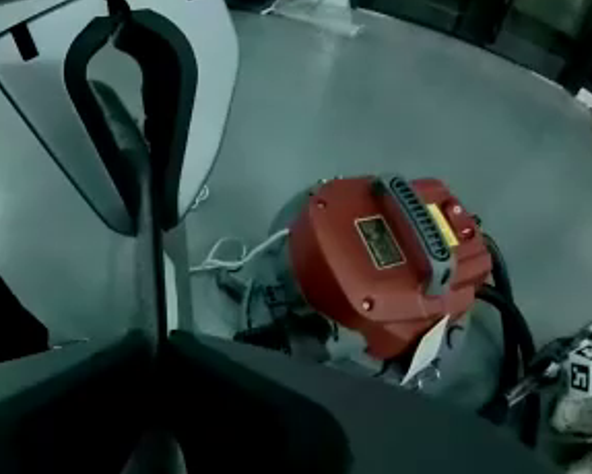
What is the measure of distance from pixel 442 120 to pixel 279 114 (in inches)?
28.62

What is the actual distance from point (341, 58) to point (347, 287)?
1.48 metres

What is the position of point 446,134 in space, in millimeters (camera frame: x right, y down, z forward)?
(641, -387, 1312)

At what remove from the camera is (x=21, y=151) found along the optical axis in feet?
2.64

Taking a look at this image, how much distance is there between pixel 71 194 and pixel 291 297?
0.80 metres

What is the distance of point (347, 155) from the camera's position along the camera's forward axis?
112.3 centimetres

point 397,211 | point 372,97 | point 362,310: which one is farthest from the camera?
point 372,97

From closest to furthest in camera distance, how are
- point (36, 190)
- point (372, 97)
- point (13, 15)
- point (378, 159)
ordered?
point (13, 15), point (36, 190), point (378, 159), point (372, 97)

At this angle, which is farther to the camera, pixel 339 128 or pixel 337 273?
pixel 339 128

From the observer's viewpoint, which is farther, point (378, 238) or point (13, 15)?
point (378, 238)

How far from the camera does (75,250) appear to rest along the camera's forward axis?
718 mm

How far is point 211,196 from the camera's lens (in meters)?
0.91

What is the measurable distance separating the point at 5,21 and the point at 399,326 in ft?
1.29

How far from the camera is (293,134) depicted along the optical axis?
1.12m

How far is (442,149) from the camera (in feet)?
4.12

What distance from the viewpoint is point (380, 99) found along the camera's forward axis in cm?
134.3

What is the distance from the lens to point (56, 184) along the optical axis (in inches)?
30.92

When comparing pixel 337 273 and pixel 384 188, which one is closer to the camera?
pixel 337 273

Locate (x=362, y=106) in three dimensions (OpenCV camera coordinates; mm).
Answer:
(297, -521, 1293)

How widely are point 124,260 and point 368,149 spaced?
2.975 feet

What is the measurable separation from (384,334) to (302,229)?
143mm

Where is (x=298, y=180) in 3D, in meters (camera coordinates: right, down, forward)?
(0.011, -0.177, 1.019)

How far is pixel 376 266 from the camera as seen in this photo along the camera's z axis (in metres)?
0.36
